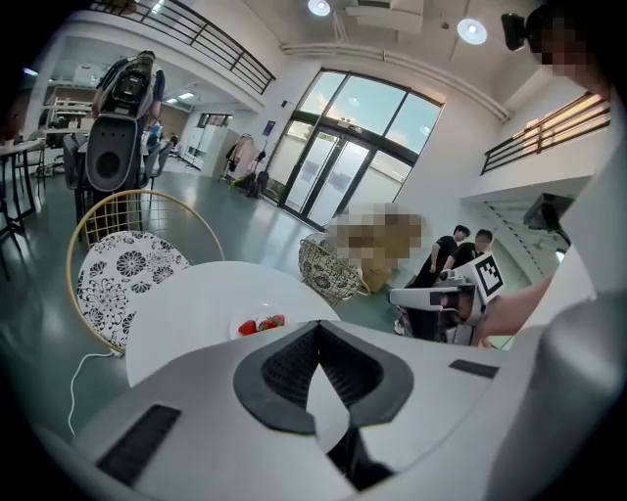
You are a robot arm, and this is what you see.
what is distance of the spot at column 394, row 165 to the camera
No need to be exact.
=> I'd estimate 288 centimetres.
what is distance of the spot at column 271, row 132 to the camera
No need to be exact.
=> I'd estimate 339 centimetres.
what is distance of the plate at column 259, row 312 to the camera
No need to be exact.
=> I'd estimate 33 centimetres.
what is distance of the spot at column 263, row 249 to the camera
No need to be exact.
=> I'd estimate 204 centimetres.
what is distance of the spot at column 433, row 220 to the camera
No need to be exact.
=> I'd estimate 259 centimetres.
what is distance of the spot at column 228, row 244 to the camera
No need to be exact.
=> I'd estimate 175 centimetres.
